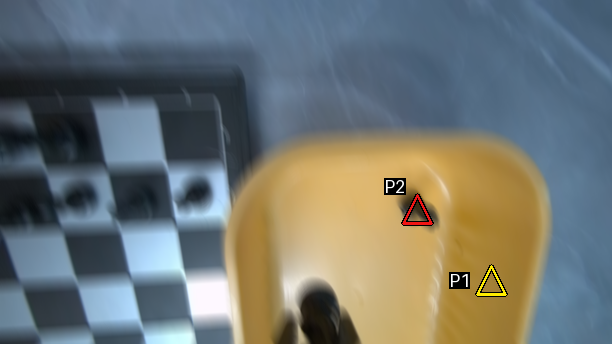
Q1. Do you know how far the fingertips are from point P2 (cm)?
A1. 10.5 cm

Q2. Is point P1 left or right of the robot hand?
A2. Right

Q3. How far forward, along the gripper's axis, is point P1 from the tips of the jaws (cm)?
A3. 4.4 cm

